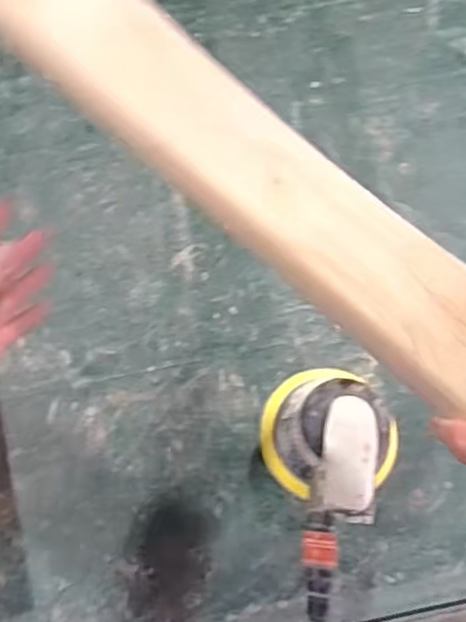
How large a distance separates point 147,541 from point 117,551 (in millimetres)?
27

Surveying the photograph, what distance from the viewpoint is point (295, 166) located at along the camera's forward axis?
1.210 ft

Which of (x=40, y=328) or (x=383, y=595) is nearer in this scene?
(x=383, y=595)

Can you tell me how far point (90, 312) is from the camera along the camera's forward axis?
65.3 cm

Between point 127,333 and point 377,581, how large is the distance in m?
0.31

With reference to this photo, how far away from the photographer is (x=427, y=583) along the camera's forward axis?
0.59 metres

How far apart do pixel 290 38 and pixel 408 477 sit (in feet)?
1.55

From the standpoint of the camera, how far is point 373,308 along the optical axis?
1.215ft

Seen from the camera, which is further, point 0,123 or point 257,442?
point 0,123

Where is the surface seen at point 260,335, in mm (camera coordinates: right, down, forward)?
(25, 23, 655)

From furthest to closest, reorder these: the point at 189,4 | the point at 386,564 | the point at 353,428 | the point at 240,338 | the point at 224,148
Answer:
the point at 189,4 > the point at 240,338 > the point at 386,564 > the point at 353,428 > the point at 224,148

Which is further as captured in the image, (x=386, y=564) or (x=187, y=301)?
(x=187, y=301)

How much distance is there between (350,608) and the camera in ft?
1.91

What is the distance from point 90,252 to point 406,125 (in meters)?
0.35

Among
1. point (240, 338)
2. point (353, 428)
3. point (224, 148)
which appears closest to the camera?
point (224, 148)

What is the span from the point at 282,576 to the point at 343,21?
57.8 cm

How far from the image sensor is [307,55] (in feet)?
2.46

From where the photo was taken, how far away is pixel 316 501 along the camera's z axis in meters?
0.54

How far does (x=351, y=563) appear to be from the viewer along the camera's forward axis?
59.2 centimetres

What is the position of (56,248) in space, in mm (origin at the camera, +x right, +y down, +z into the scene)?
(-174, -61, 668)

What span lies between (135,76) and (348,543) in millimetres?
426

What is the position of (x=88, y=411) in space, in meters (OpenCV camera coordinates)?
(-0.133, 0.092, 0.621)

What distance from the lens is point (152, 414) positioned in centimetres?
62.7
